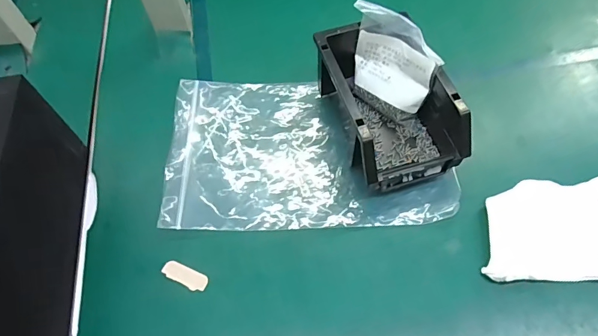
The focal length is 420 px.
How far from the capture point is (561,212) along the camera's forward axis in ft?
1.204

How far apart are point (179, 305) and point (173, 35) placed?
1.066 ft

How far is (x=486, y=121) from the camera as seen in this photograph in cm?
43.4

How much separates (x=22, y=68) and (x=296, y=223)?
15.20 inches

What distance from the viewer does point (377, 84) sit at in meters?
0.427

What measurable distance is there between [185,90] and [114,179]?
0.390 feet

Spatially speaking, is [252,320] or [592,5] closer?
[252,320]

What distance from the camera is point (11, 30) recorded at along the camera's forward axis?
47.7 centimetres

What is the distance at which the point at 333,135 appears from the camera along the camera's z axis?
43.8cm

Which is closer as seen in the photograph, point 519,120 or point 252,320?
point 252,320

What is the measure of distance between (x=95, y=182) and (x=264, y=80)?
214mm

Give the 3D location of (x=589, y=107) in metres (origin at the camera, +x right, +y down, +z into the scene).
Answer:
(0.315, -0.065, 0.451)

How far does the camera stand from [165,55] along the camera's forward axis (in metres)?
0.495

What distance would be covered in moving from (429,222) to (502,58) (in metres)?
0.239

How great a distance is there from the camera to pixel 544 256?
0.355 m

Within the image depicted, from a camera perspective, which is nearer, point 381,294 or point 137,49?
point 381,294

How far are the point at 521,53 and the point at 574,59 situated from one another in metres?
0.057

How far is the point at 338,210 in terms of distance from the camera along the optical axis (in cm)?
39.0

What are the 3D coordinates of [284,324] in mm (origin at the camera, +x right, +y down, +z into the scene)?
(-12, 129, 343)

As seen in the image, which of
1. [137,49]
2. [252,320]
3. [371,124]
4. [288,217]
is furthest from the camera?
[137,49]

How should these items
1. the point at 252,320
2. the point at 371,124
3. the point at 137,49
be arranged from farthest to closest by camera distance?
the point at 137,49
the point at 371,124
the point at 252,320

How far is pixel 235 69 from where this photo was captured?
49.8 centimetres

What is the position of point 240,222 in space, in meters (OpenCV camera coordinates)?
(-0.054, 0.051, 0.387)
